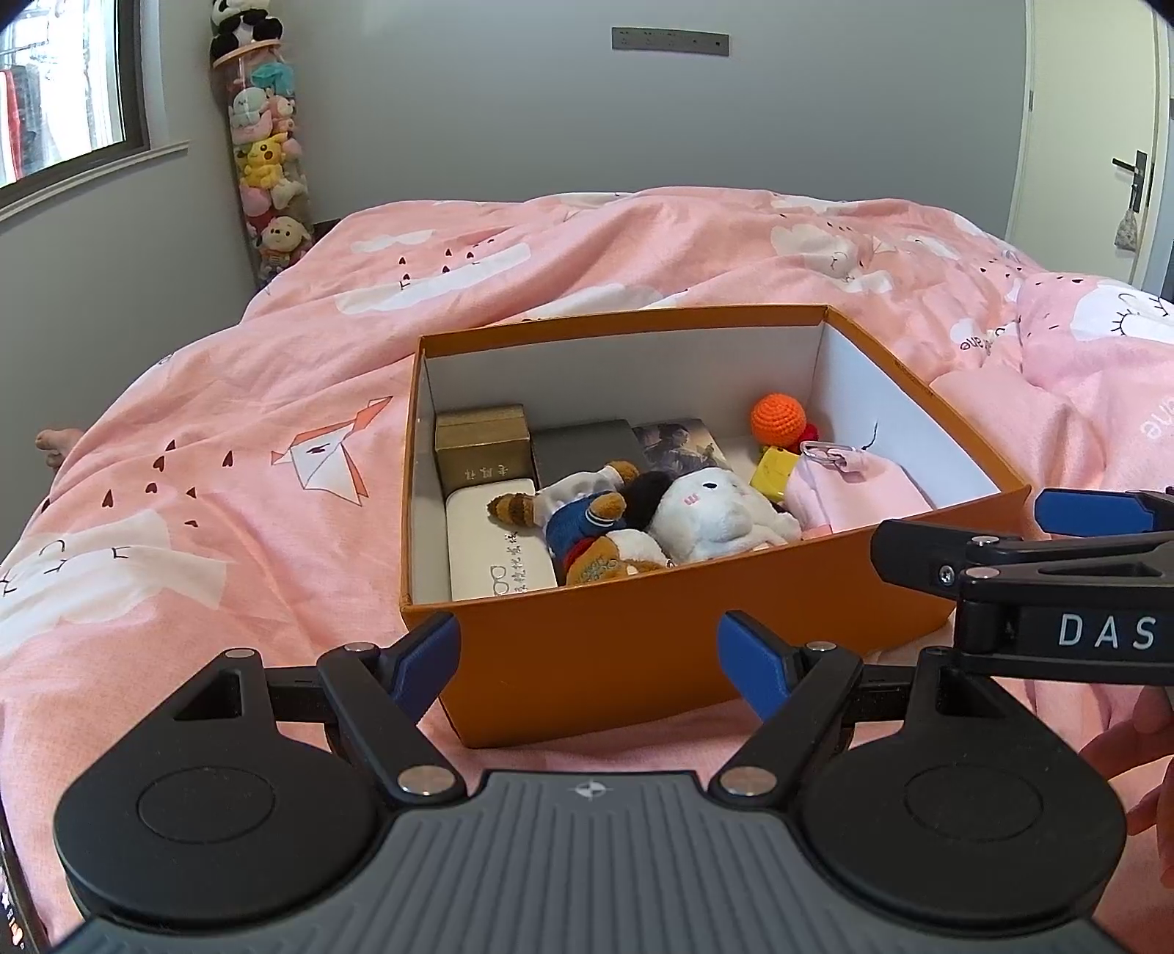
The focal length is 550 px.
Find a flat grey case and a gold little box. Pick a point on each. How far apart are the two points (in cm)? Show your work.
Flat grey case: pixel (587, 448), depth ≈ 36.0 cm
Gold little box: pixel (482, 441), depth ≈ 32.7 cm
Difference in the image plane ≈ 6.3 cm
Depth difference = 36.0 - 32.7 = 3.3 cm
Distance = √(difference in the image plane² + depth difference²) = √(6.3² + 3.3²) = 7.1 cm
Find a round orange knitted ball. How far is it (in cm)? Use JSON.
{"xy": [779, 419], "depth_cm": 37.3}
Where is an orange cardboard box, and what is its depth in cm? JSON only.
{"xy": [660, 654], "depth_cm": 21.0}
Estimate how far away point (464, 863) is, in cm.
4.7
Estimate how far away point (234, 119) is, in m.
1.269
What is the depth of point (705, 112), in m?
1.608
